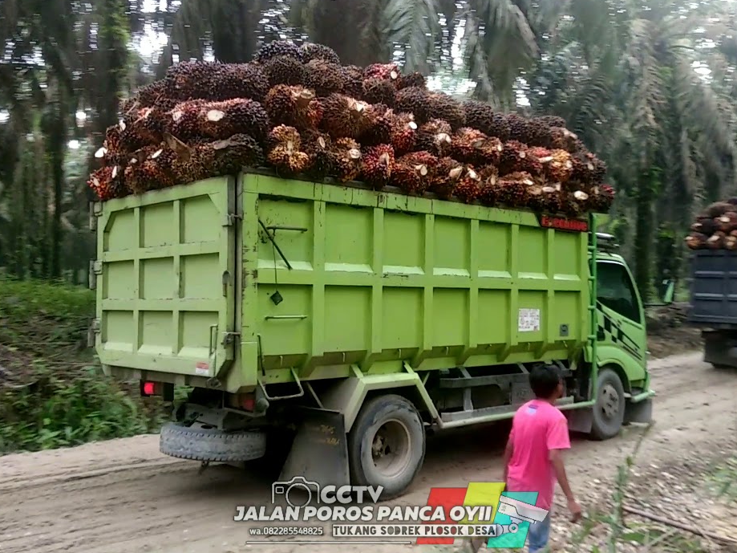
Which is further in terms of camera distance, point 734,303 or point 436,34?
point 734,303

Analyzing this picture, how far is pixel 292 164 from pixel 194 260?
38.9 inches

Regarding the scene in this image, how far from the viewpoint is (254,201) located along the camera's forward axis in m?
4.91

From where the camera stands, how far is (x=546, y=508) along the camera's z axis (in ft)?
12.3

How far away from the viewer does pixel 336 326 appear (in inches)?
212

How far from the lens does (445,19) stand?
10.5 meters

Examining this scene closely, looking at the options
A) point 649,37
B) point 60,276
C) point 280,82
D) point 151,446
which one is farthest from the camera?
point 60,276

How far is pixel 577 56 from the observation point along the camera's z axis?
14467 millimetres

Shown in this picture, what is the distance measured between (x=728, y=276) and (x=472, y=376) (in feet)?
24.6

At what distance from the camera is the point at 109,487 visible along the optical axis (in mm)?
5972

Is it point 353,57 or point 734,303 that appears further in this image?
point 734,303

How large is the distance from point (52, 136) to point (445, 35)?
29.0ft

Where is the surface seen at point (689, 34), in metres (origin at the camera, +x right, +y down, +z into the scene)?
(6.80, -5.11, 15.09)

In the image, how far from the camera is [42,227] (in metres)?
21.3

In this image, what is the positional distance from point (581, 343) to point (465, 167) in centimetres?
243

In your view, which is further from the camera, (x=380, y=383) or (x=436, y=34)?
(x=436, y=34)

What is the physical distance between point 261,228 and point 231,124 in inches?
29.3

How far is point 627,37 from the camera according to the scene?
12078 mm

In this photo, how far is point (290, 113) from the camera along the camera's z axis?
530 centimetres

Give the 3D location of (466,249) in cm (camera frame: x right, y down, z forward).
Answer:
(86, -24, 630)

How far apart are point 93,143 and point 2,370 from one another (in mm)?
4608

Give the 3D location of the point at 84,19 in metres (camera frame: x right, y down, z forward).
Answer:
(-3.96, -3.58, 10.18)

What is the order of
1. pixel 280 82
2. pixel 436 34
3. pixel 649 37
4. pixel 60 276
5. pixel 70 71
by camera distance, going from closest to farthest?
1. pixel 280 82
2. pixel 436 34
3. pixel 70 71
4. pixel 649 37
5. pixel 60 276
